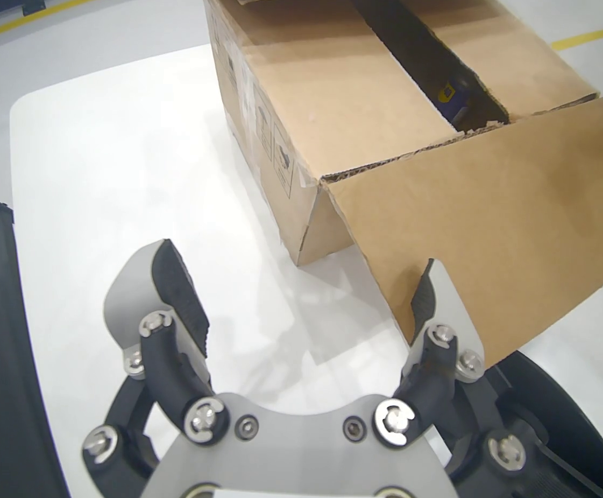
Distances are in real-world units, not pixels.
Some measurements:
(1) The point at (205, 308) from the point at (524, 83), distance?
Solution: approximately 36.7 cm
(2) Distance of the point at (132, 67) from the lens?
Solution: approximately 37.0 cm
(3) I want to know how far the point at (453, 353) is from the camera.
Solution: approximately 7.7 cm
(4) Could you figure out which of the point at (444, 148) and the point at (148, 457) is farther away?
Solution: the point at (444, 148)
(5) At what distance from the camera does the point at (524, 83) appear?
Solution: approximately 21.1 cm
